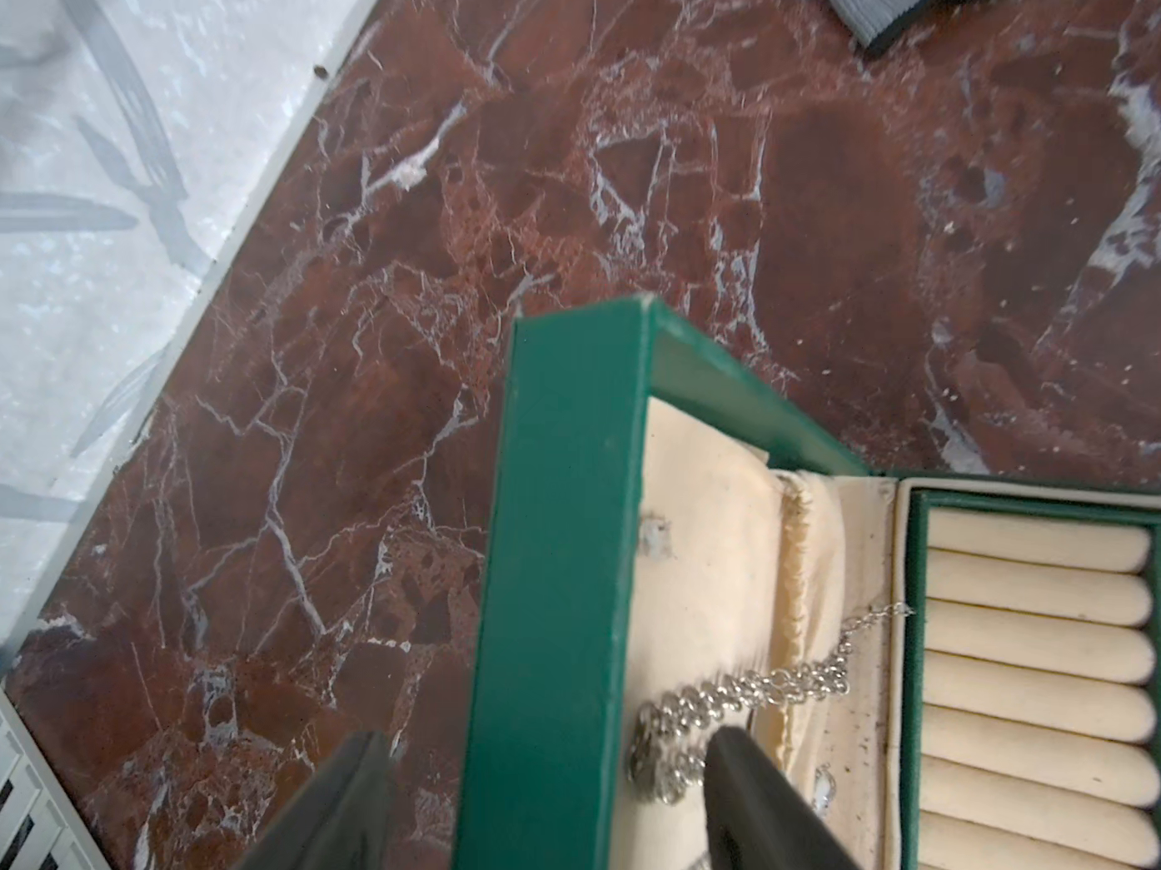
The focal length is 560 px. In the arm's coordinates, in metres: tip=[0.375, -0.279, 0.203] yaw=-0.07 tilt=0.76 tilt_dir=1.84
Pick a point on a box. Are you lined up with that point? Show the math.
Box: pixel (550, 507)
Spot straight below the gripper: (542, 757)
Error right in the picture: about 0.005 m
Error up in the picture: about 0.037 m
Picture right, in the arm's axes = (cos(yaw), sin(yaw)) = (cos(-0.07), sin(-0.07)) = (0.998, -0.070)
Picture up, in the arm's axes = (-sin(yaw), cos(yaw)) = (0.070, 0.998)
Move = error right * picture right + error up * picture up = 0.005 * (0.998, -0.070) + 0.037 * (0.070, 0.998) = (0.008, 0.037) m
New position = tip + move = (0.375, -0.279) + (0.008, 0.037) = (0.383, -0.242) m
Distance to move = sqrt(0.008^2 + 0.037^2) = 0.038 m
Lined up (within 0.02 m)? 0.038 >= 0.02, so no
